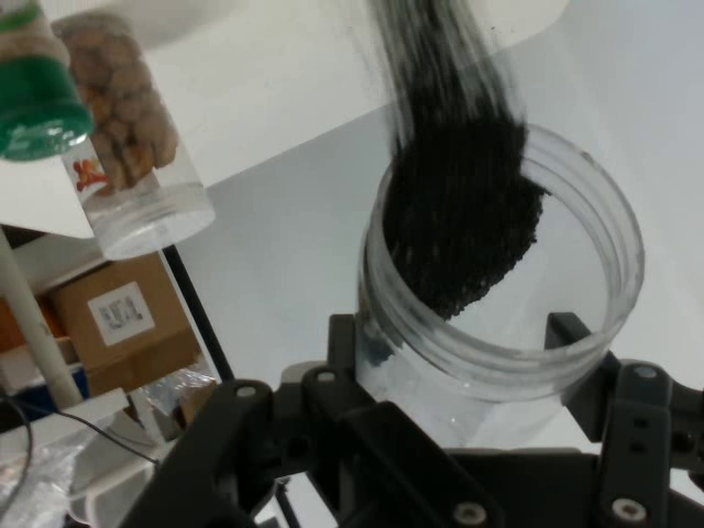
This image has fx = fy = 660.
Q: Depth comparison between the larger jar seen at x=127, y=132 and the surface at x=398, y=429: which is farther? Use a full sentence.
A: Between the larger jar seen at x=127, y=132 and the surface at x=398, y=429, the more distant from the lens is the larger jar seen at x=127, y=132.
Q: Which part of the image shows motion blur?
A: The streaming dark granules
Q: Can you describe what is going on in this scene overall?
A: A black gripper holds a clear, open jar while dark granular material streams into or out of it. A clear container of brown, nut-like pieces and a green-capped container sit on a white surface nearby. Cardboard boxes, cables and plastic wrapping are visible at the lower left.
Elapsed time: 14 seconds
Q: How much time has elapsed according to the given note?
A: The elapsed time is 14 seconds.
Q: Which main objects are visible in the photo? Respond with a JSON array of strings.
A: ["black gripper", "clear open jar", "dark granules", "clear container of brown pieces", "green-capped container", "cardboard box", "cables", "plastic wrapping"]
